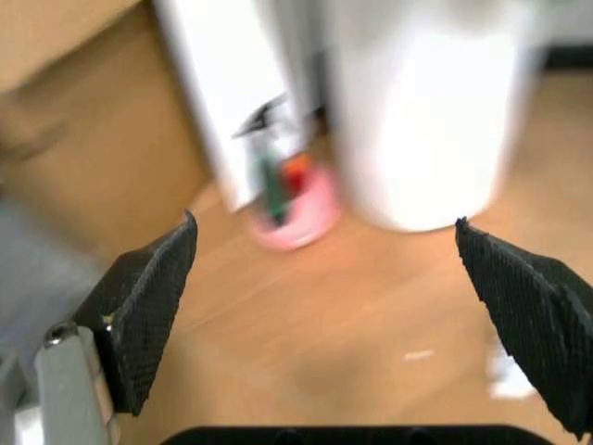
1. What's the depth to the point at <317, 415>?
Around 19.3 inches.
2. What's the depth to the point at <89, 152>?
Around 24.0 inches.
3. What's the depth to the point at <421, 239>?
Around 24.4 inches.
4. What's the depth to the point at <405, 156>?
Around 20.9 inches.
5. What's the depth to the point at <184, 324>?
Around 25.5 inches.
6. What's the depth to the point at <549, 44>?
Around 30.8 inches.
